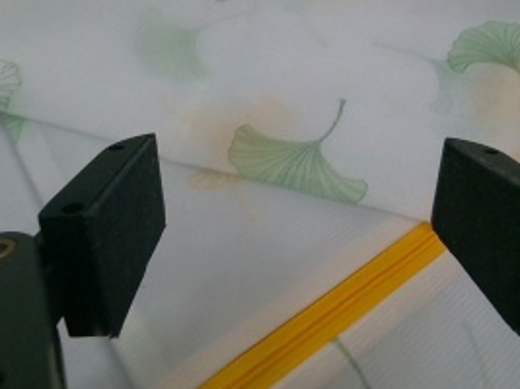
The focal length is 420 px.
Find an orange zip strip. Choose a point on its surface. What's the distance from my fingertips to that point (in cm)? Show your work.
Where the fingertips would meet: pixel (289, 157), depth ≈ 10.8 cm
Orange zip strip: pixel (326, 316), depth ≈ 13.8 cm
Ahead = object depth − fingertip depth = 13.8 − 10.8 = 3.0 cm
Right of the fingertips ≈ 1.3 cm
Down from the fingertips ≈ 5.1 cm
Straight-line distance = √(ahead² + right² + down²) = √(3.0² + 1.3² + 5.1²) = 6.1 cm
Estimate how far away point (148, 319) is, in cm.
13.4
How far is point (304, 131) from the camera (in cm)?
18.0
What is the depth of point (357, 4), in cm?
22.6
